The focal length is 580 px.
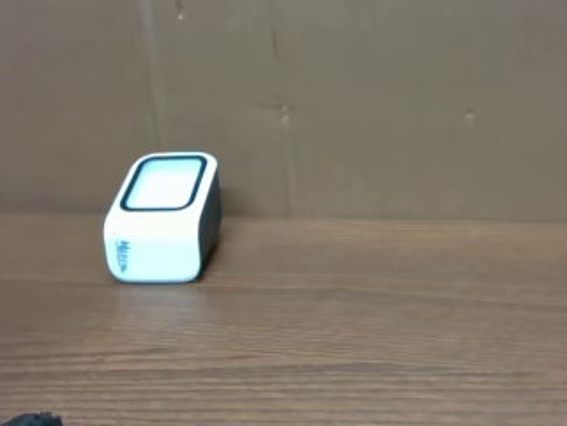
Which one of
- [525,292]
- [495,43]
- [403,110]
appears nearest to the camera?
[525,292]

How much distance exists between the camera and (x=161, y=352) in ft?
1.437

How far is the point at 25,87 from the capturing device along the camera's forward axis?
0.689 m

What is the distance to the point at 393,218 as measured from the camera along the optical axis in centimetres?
62.1

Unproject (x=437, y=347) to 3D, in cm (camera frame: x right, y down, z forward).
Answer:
(11.3, 9.8, 40.6)

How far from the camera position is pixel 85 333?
1.551 feet

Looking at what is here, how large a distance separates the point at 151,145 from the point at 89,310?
0.230 m

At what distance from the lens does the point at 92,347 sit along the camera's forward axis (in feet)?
1.486

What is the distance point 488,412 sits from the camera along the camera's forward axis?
0.341m

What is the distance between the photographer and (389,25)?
55.0 centimetres

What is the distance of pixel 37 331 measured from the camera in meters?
0.483

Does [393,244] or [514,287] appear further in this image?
[393,244]

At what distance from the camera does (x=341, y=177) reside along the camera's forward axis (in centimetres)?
62.0

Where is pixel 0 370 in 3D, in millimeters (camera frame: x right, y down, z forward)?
(-209, 117, 438)

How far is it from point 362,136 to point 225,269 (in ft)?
0.647

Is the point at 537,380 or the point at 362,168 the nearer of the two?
the point at 537,380

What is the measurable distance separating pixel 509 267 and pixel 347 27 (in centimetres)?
27.6

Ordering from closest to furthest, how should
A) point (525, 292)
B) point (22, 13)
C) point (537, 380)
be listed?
1. point (537, 380)
2. point (525, 292)
3. point (22, 13)

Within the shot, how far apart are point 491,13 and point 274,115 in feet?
0.777

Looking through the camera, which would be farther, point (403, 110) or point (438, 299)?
point (403, 110)

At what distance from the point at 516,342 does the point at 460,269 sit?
0.113m

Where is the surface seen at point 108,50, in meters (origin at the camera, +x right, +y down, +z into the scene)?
(-0.186, -0.175, 0.642)

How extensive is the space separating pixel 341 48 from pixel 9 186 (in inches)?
17.98
